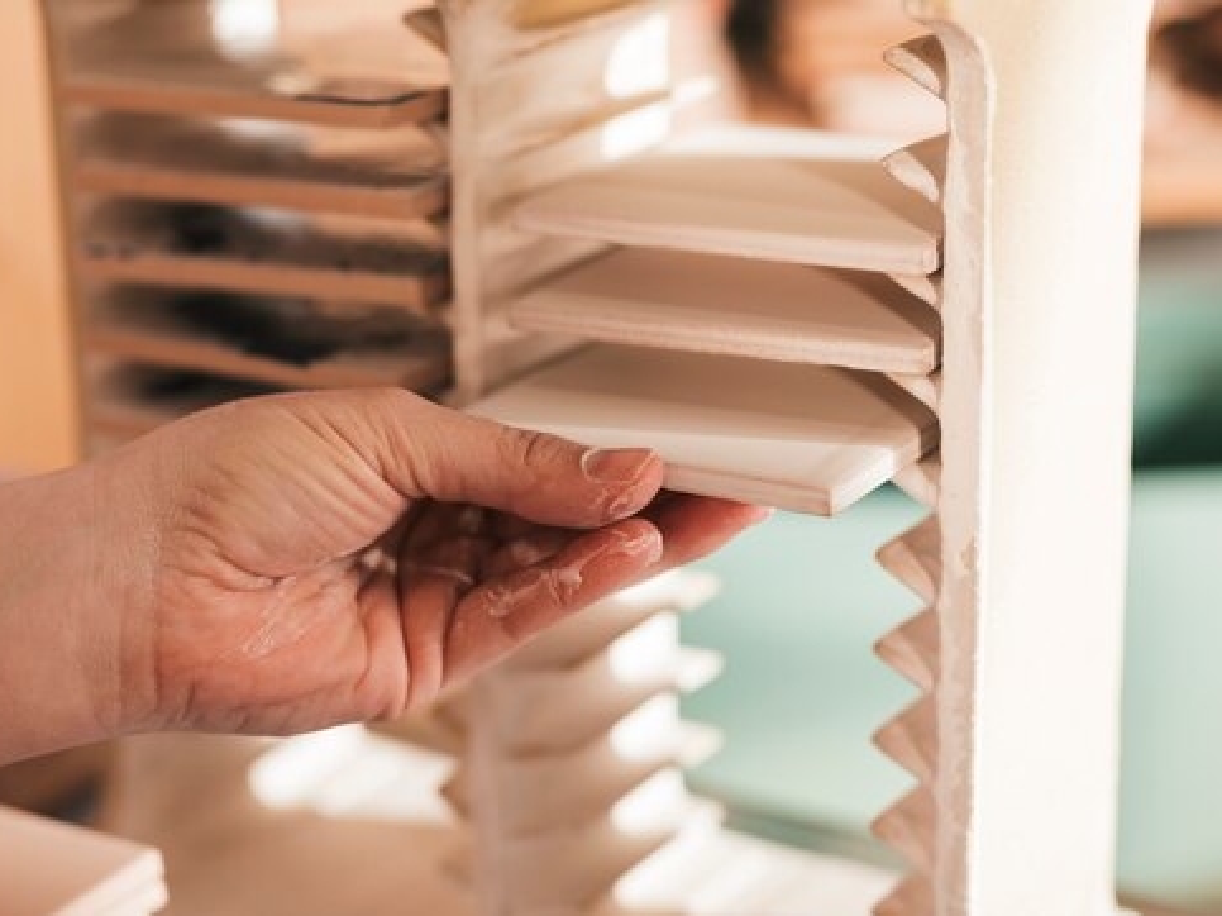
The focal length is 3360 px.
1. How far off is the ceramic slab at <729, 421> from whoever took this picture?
Maybe 30.7 in.
